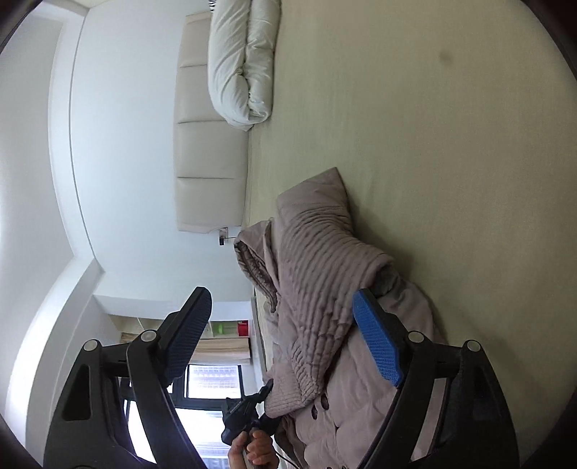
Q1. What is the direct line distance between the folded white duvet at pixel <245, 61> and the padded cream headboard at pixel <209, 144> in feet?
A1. roughly 3.2 feet

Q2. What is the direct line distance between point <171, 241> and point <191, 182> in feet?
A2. roughly 2.6 feet

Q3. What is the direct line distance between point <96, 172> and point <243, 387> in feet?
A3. roughly 9.7 feet

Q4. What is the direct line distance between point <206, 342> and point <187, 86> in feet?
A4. roughly 9.1 feet

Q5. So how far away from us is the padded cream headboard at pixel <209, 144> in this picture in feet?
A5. roughly 4.9 feet

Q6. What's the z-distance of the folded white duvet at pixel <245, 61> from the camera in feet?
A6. roughly 2.0 feet

